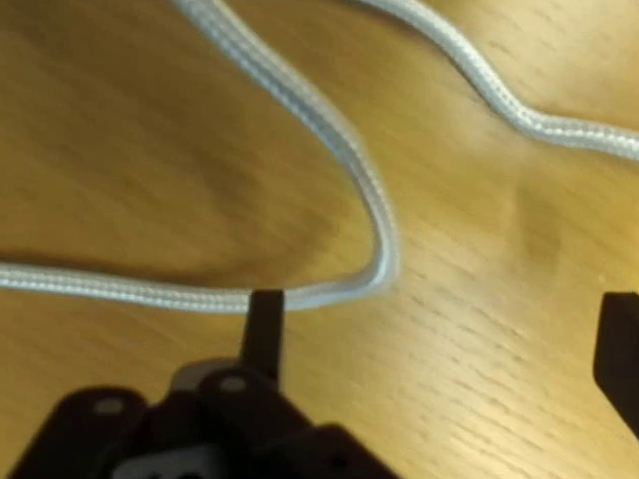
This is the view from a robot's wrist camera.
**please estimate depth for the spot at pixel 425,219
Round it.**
20 centimetres

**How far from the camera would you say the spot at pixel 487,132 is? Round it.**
19 centimetres

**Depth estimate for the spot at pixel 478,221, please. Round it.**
20 centimetres

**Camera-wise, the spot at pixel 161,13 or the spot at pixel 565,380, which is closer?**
the spot at pixel 161,13

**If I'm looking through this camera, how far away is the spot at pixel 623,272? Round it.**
20 centimetres

